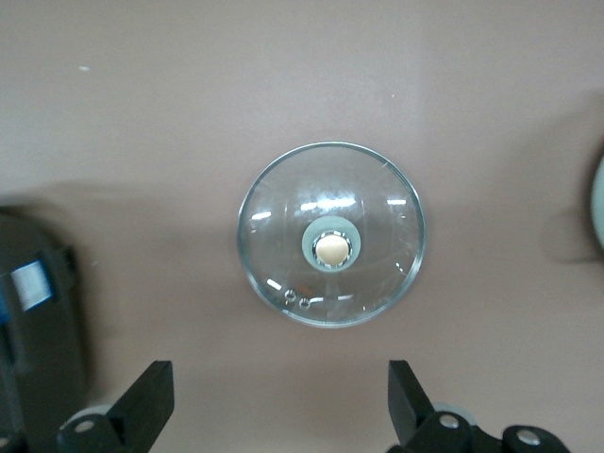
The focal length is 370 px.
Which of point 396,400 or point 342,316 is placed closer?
point 396,400

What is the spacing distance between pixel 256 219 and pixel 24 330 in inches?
10.50

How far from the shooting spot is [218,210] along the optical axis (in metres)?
0.47

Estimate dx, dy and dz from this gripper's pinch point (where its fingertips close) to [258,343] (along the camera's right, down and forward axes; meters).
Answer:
(-0.054, 0.092, 0.336)

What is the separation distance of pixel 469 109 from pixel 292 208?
0.25 meters

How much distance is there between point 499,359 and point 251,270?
35.9 cm

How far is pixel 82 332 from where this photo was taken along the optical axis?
50.2 cm

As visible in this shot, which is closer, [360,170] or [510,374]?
[360,170]

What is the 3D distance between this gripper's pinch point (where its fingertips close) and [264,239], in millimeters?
316

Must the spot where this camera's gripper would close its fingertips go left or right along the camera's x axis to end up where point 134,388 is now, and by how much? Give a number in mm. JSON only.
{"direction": "left", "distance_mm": 49}

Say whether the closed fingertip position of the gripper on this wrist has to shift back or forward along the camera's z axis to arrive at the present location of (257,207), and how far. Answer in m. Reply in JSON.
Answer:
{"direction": "forward", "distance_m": 0.302}

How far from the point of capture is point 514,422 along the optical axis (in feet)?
1.68

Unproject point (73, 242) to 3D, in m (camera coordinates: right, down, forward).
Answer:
(-0.306, 0.015, 0.479)

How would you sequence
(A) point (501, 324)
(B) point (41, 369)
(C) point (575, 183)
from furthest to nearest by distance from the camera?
1. (A) point (501, 324)
2. (C) point (575, 183)
3. (B) point (41, 369)

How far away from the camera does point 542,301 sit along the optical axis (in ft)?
1.58

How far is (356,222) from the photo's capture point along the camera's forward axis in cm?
46.9

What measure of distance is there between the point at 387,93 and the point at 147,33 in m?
0.29

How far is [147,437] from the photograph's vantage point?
125 millimetres

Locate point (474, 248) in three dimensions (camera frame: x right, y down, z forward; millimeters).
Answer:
(218, 23, 470)

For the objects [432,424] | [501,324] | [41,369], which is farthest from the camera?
[501,324]

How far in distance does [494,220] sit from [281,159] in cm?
27.9

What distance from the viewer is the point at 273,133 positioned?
449 mm

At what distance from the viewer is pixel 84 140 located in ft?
1.49

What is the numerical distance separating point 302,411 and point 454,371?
0.22 m

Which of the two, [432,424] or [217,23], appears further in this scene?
[217,23]

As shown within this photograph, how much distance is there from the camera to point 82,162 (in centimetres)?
46.0

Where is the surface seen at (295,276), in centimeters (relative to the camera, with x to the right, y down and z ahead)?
(-1.2, 6.1, 48.3)
